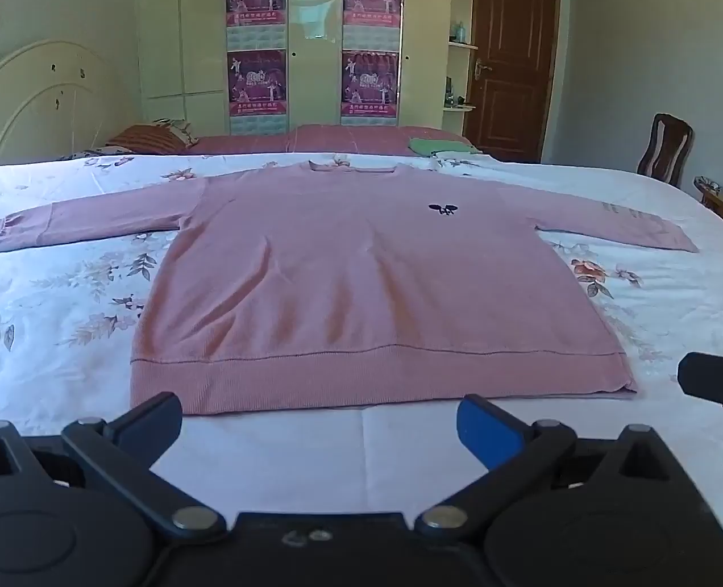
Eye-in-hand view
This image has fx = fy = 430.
- Nearer to camera: the surface at (162, 59), or the surface at (470, 111)?
a: the surface at (162, 59) b: the surface at (470, 111)
- a: the surface at (162, 59)
- Estimate depth: the surface at (556, 94).
a: 3.17 metres b: 6.93 metres
- a: 3.17 metres
- distance from the surface at (402, 448) to the surface at (162, 59)?
a: 6.03 metres b: 2.81 metres
- b: 2.81 metres
- Which of the surface at (472, 36) and the surface at (402, 448) is at the front, depth-wise?
a: the surface at (472, 36) b: the surface at (402, 448)
- b: the surface at (402, 448)
- Depth estimate for the surface at (130, 222), please.
a: 0.33 metres b: 0.53 metres c: 0.83 metres d: 1.31 metres
- b: 0.53 metres
- Along the viewing direction, how far away is the surface at (618, 259)?
a: 0.83 metres b: 0.35 metres c: 0.54 metres
- c: 0.54 metres
- Find the real distance, not the image one, between the surface at (470, 111) and the surface at (472, 36).
a: 0.30 metres b: 0.63 metres c: 1.34 metres
- b: 0.63 metres
